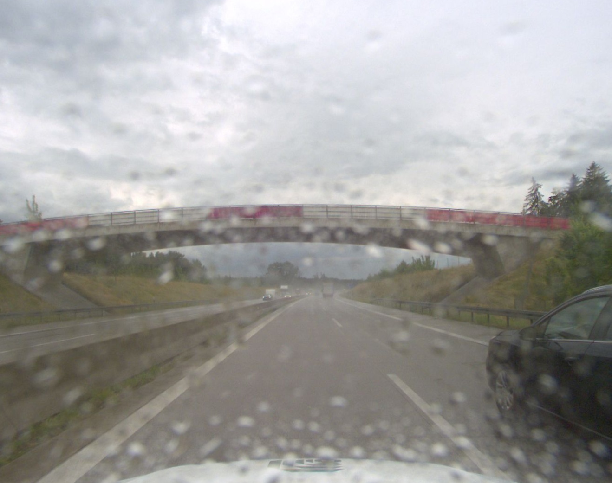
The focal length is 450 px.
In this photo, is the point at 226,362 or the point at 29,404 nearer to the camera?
the point at 29,404

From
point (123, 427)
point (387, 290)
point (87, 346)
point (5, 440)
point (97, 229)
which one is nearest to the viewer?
point (5, 440)

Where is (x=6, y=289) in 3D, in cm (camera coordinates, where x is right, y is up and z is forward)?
(-2254, -363, 3325)

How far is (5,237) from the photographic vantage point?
1447 inches

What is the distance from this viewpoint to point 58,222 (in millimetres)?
37293

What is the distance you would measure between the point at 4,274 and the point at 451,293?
39.7 meters

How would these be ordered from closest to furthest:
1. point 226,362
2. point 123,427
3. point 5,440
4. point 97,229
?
point 5,440
point 123,427
point 226,362
point 97,229

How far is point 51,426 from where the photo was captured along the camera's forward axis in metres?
4.85

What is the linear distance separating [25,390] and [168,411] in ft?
5.45

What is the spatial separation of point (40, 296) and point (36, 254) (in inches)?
144

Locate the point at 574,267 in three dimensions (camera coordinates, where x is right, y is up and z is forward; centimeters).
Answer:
(1114, -112, 1891)

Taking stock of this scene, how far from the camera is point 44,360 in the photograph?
18.2ft

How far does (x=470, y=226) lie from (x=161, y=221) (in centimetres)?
2499

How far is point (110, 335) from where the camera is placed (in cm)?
762

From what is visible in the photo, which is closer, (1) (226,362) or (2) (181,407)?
(2) (181,407)

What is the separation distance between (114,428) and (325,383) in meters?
3.39

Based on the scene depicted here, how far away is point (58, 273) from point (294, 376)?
4160 centimetres

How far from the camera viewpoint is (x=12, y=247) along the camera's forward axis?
3709 centimetres

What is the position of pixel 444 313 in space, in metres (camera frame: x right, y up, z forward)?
(8.87, -4.62, 28.83)

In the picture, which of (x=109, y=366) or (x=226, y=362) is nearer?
(x=109, y=366)

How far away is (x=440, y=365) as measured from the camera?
8.91 m

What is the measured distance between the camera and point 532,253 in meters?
36.2

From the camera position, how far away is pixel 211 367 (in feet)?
30.0
